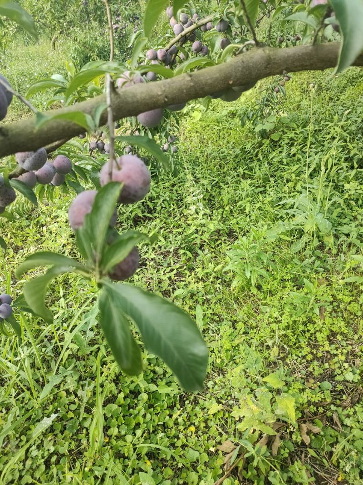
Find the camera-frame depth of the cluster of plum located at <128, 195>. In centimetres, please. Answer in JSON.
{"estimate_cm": 36.1}
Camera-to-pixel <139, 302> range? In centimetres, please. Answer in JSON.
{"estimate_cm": 31.0}
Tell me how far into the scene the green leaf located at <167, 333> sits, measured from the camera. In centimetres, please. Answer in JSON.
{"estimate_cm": 29.8}
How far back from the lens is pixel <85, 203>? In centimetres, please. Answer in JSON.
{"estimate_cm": 36.0}
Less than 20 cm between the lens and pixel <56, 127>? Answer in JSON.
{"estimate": false}
